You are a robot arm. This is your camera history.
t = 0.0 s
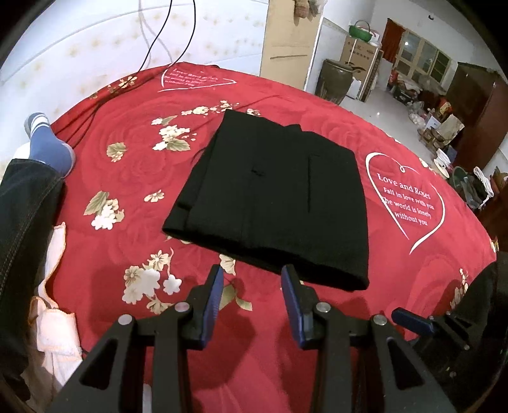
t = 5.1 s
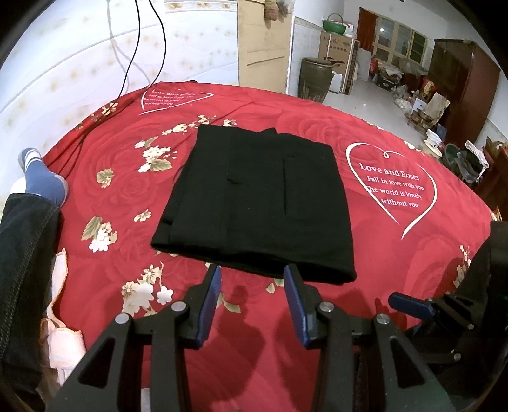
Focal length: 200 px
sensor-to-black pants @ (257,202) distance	7.8 in
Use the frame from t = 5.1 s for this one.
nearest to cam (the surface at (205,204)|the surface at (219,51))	the surface at (205,204)
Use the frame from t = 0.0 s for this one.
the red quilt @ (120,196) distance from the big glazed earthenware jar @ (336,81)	78.2 in
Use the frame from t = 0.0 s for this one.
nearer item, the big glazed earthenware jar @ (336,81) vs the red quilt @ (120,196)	the red quilt
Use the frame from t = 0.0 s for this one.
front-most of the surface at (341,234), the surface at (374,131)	the surface at (341,234)
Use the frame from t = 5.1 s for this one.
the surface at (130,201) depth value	9.2 in
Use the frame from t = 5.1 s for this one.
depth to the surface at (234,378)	5.1 in
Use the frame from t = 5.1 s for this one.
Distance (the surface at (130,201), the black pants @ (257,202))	6.9 in
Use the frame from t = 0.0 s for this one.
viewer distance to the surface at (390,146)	13.9 in
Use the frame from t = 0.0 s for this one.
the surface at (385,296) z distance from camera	6.8 in
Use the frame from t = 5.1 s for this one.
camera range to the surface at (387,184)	10.3 in
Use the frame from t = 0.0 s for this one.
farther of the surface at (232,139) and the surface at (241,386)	the surface at (232,139)
